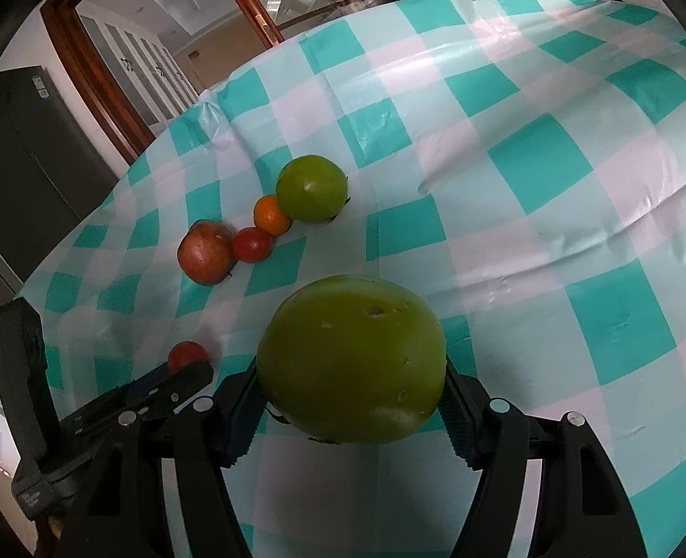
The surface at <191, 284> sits 28.6 cm from the camera.
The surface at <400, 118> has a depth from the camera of 22.3 cm.
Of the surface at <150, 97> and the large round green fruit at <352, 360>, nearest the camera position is the large round green fruit at <352, 360>.
